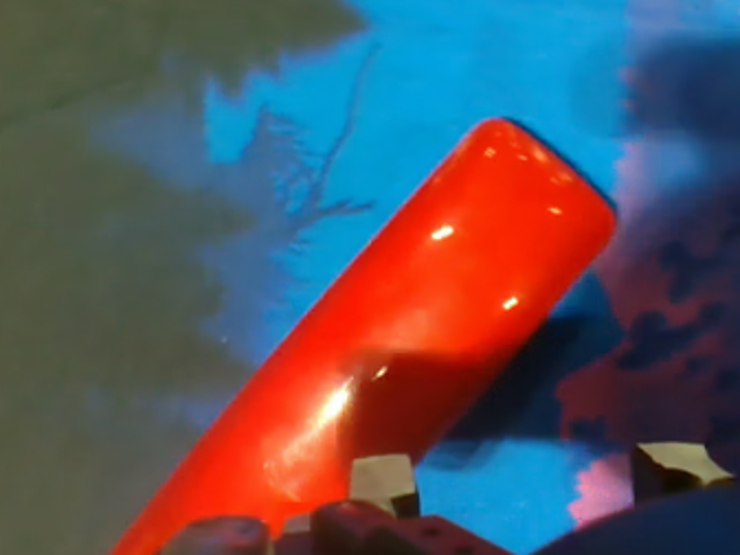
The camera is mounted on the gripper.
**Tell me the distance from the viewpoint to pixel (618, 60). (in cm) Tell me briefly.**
Depth: 28.1 cm.

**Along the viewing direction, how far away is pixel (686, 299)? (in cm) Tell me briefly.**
28.4 cm.

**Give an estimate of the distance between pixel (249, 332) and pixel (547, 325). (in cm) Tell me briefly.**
Roughly 8.8 cm in a straight line.

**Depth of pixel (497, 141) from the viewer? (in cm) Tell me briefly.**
About 25.8 cm.

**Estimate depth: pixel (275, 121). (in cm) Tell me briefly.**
That's 29.1 cm.

